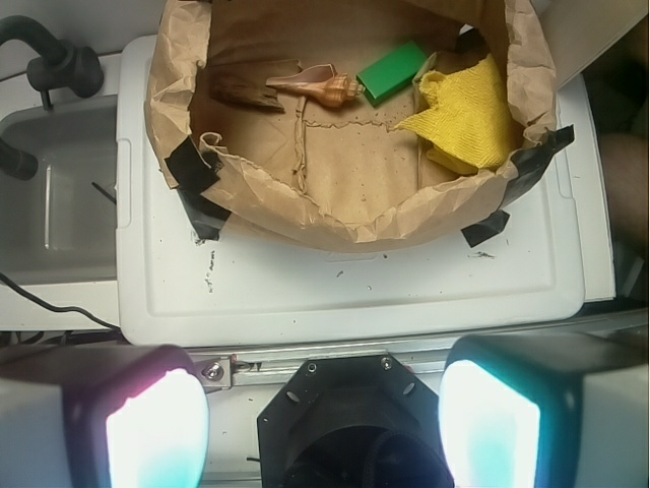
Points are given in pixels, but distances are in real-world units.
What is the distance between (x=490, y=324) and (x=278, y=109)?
26.2 centimetres

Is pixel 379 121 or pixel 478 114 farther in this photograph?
pixel 379 121

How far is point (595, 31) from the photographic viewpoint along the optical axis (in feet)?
0.776

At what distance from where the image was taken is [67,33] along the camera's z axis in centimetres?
29.4

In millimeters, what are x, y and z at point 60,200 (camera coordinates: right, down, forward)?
(-282, -55, 364)

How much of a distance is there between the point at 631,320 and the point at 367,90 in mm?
320

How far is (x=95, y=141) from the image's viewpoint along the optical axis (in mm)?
358

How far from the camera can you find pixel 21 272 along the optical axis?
0.340m

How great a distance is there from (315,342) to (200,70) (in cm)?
21.7

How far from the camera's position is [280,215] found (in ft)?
0.574

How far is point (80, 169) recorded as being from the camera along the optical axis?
0.365 m

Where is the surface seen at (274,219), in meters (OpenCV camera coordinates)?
(-0.018, -0.016, 0.179)

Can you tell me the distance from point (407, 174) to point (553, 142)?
0.446 feet

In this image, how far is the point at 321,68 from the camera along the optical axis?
0.922ft

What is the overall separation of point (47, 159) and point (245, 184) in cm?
33.5

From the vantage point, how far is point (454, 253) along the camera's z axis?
0.939 ft

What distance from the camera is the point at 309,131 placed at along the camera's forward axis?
11.77 inches

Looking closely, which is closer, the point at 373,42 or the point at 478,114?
the point at 478,114

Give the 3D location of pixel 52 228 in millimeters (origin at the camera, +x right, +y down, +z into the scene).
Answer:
(-290, -23, 361)

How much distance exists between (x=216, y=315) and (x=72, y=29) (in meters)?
0.304

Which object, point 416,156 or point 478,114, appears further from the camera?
point 416,156
